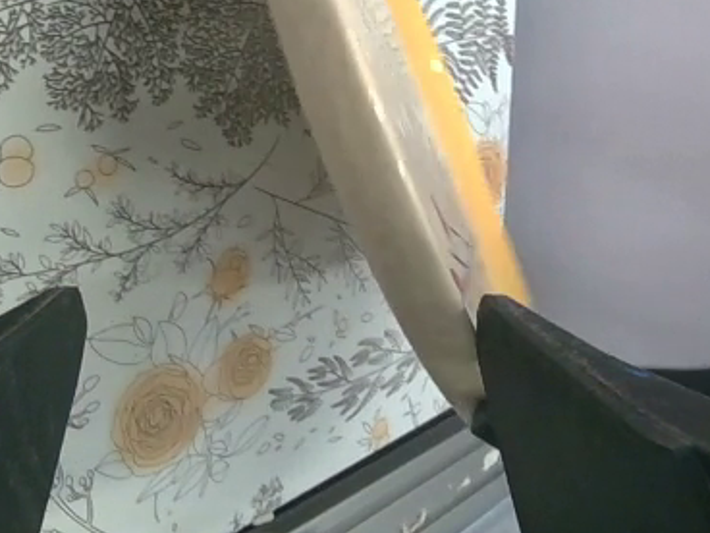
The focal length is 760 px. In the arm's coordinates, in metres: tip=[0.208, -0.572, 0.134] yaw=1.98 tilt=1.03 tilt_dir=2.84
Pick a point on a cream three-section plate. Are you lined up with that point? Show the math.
Cream three-section plate: at (379, 97)
Spot straight below the gripper: (12, 239)
Error right in the image ≈ 0.014 m
Error up in the image ≈ 0.042 m
Image right, in the arm's axes = (cos(yaw), sin(yaw)) = (cos(1.98), sin(1.98)) = (-0.398, 0.917)
Image up, in the arm's axes = (-sin(yaw), cos(yaw)) = (-0.917, -0.398)
Move = error right × image right + error up × image up = 0.014 × (-0.398, 0.917) + 0.042 × (-0.917, -0.398) = (-0.044, -0.004) m
New position = tip + move = (0.208, -0.572) + (-0.044, -0.004) = (0.164, -0.576) m
Length of the move = √((-0.044)² + (-0.004)²) = 0.044 m
Lined up (within 0.02 m)? 0.044 ≥ 0.02, so no
